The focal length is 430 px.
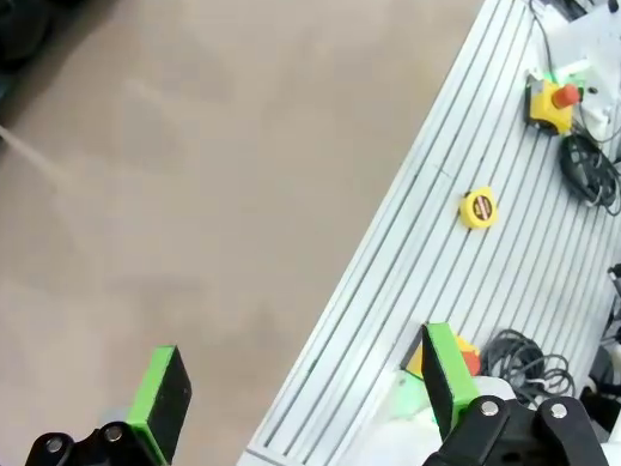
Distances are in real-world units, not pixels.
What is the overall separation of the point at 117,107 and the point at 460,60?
562 mm

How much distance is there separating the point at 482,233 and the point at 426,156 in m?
0.153

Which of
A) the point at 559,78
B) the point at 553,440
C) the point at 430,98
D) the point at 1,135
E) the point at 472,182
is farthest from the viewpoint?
the point at 559,78

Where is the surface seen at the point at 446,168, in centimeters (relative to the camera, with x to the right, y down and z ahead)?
(21.1, -9.9, 64.7)

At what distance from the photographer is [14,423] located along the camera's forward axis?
31.9cm

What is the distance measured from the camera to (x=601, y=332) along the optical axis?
73.4 cm

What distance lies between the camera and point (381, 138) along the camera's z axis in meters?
0.461

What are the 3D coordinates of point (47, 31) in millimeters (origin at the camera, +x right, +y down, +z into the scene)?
(-229, -175, 303)

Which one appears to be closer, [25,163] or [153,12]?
[25,163]

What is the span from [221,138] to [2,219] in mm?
229

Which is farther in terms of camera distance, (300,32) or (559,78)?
(559,78)

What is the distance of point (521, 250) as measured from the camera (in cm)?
67.9

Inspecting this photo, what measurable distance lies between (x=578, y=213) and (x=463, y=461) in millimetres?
820

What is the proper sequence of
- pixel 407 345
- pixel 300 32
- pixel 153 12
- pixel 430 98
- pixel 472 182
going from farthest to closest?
pixel 472 182 → pixel 407 345 → pixel 430 98 → pixel 300 32 → pixel 153 12

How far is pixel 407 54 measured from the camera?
19.07 inches

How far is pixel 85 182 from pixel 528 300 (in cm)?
67.7

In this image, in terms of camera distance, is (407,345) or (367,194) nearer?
(367,194)

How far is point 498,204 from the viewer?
2.205 ft

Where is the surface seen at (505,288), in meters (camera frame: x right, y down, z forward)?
(0.319, 0.091, 0.661)

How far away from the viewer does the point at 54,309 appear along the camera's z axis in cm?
34.5

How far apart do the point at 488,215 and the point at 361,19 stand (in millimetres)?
349

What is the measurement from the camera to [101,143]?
0.372 metres

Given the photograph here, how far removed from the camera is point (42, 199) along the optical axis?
1.149 ft
